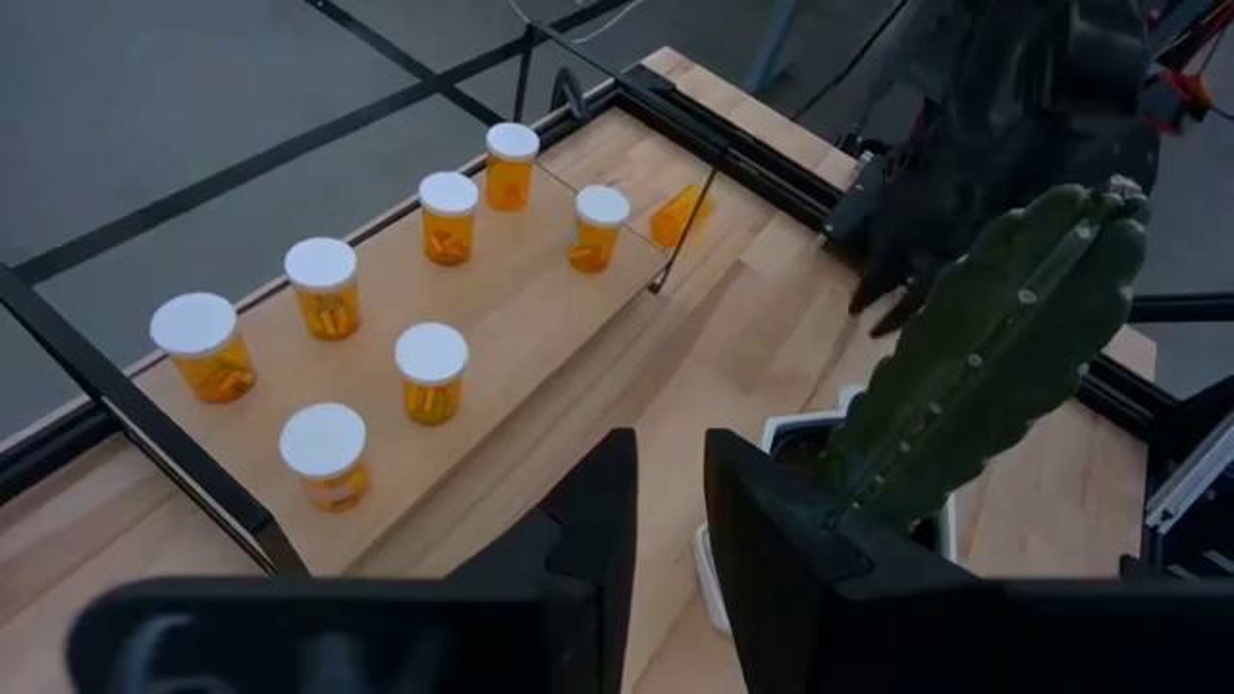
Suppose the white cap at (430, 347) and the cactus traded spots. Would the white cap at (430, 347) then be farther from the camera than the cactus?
no
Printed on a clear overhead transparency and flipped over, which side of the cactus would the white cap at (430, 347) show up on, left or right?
right
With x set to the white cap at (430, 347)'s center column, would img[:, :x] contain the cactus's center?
no
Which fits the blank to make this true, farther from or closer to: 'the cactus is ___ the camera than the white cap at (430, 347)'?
closer to
